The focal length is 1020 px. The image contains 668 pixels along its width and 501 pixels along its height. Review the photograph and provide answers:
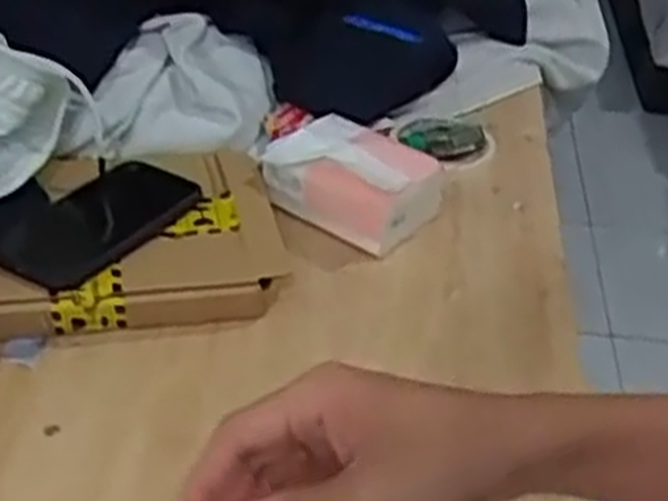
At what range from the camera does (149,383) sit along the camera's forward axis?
66.9 centimetres

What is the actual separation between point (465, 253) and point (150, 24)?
1.066 ft

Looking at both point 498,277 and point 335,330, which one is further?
point 498,277

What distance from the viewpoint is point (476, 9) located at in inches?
42.82

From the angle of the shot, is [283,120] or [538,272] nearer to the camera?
[538,272]

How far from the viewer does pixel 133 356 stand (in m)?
0.703

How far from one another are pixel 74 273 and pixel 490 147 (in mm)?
408

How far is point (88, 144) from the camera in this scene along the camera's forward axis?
0.834 meters

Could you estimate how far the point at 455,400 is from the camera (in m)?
0.454

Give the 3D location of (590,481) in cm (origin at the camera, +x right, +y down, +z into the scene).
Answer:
(11.6, 10.4, 44.9)

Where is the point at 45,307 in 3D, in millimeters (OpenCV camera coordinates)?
(-191, 39, 693)

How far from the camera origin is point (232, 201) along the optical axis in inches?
31.42

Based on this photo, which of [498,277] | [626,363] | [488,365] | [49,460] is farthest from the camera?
[626,363]

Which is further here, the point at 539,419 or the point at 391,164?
the point at 391,164

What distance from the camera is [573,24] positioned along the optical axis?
1161 mm

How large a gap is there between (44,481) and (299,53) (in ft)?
1.790

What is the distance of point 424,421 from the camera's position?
17.38 inches

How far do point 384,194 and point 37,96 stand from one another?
25.9 centimetres

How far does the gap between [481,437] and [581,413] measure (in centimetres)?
5.0

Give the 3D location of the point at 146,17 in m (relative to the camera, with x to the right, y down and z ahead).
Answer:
(-0.153, -0.192, 0.872)

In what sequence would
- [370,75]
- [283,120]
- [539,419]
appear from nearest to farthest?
1. [539,419]
2. [283,120]
3. [370,75]

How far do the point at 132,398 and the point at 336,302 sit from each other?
0.177 m

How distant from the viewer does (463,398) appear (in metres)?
0.455
